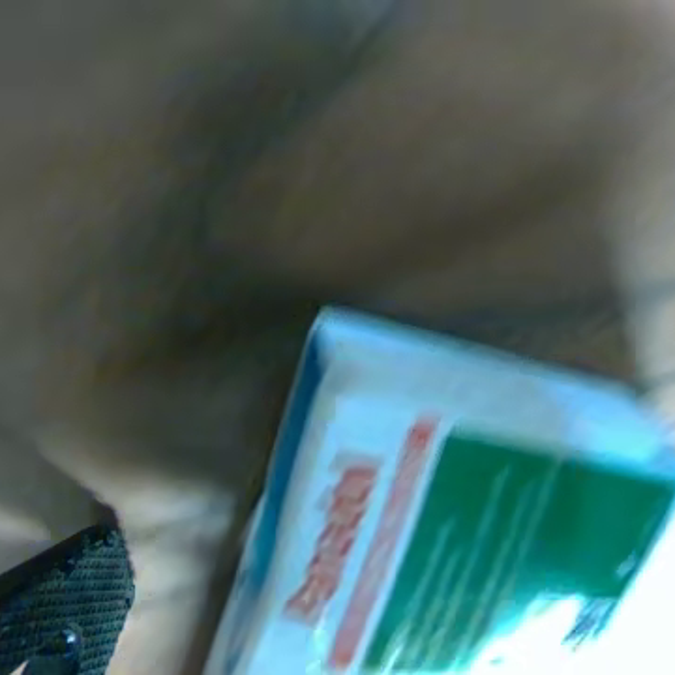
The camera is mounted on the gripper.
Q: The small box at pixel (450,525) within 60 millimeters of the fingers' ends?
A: Yes.
